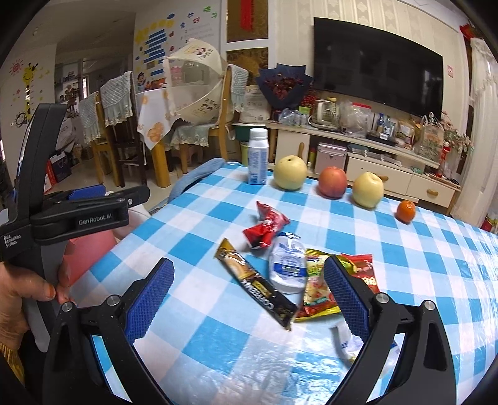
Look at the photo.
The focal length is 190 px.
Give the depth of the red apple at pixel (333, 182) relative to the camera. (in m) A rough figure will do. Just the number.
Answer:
0.40
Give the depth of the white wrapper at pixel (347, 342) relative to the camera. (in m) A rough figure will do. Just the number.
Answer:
0.15
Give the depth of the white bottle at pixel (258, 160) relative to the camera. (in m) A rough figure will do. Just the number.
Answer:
0.44
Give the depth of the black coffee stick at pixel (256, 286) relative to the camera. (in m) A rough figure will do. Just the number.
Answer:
0.22
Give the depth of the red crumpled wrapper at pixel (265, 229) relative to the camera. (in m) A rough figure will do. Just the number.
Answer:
0.28
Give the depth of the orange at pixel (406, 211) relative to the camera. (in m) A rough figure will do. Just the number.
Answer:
0.33
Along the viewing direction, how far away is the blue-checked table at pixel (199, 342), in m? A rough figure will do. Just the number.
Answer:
0.16
